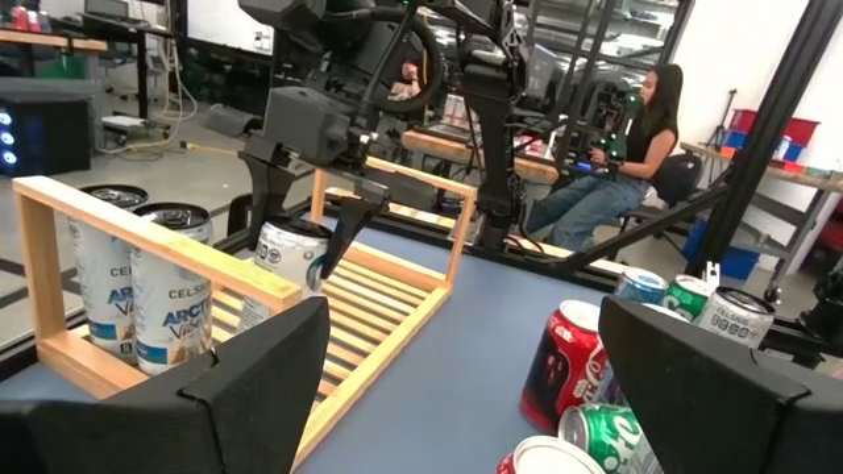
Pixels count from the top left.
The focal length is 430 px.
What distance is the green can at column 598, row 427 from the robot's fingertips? 32.9 centimeters
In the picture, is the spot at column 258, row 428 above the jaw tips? no
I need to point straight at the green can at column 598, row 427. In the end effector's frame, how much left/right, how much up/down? right: 14.0 centimeters / down: 22.4 centimeters
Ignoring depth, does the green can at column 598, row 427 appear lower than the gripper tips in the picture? yes
